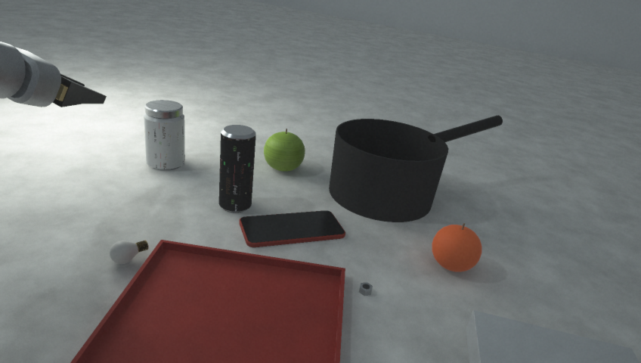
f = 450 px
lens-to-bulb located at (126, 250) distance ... 562 millimeters
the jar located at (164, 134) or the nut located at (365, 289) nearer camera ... the nut
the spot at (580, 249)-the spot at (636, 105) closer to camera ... the spot at (580, 249)
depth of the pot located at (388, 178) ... 717 millimeters
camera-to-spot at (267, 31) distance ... 2401 millimeters
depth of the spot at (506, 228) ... 785 millimeters
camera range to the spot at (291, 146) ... 837 millimeters
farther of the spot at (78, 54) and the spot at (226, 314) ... the spot at (78, 54)
